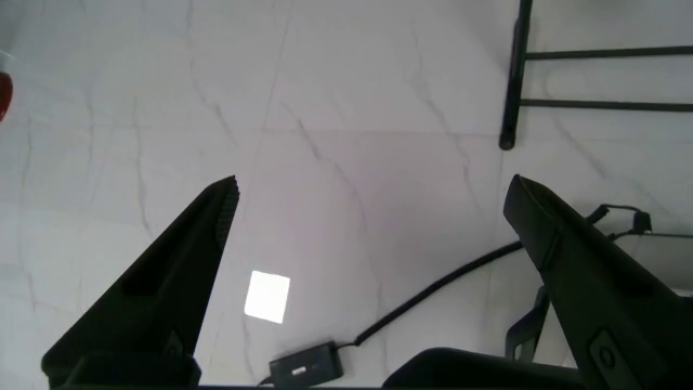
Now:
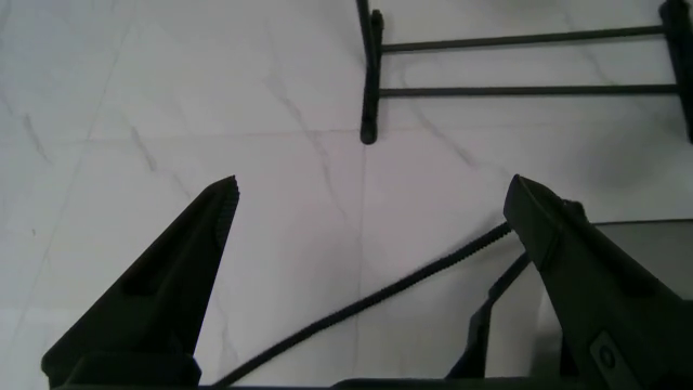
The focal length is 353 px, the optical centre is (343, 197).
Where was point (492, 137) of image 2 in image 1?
[630, 152]
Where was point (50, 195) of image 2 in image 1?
[240, 172]
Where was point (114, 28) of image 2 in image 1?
[275, 26]
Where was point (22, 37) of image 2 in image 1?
[204, 34]
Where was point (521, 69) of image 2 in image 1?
[676, 82]
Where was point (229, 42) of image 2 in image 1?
[377, 42]
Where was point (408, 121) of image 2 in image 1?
[546, 131]
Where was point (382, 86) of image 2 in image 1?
[524, 95]
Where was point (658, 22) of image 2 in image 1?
out of view
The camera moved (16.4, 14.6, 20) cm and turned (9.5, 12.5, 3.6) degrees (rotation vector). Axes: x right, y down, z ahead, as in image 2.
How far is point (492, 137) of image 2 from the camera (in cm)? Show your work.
In image 1: (630, 152)
Lens distortion: small
With the camera's turn undone = (630, 152) rotated by (-9.5, -12.5, -3.6) degrees = (517, 200)
Shift in y = 200 - 137 = 63 px
Pixels from centre = 200 - 197 = 3 px
Depth = (focal length * move down - pixels from centre * move ahead) / shift = (353 * 14.6 - 3 * 20) / 63 = (5153.8 - 60) / 63 = 5093.8 / 63 = 80.9 cm
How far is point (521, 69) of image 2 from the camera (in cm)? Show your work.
In image 1: (676, 82)
Lens distortion: small
With the camera's turn undone = (676, 82) rotated by (-9.5, -12.5, -3.6) degrees = (540, 142)
Shift in y = 142 - 69 = 73 px
Pixels from centre = 142 - 197 = -55 px
Depth = (focal length * move down - pixels from centre * move ahead) / shift = (353 * 14.6 - (-55) * 20) / 73 = (5153.8 - (-1100)) / 73 = 6253.8 / 73 = 85.7 cm
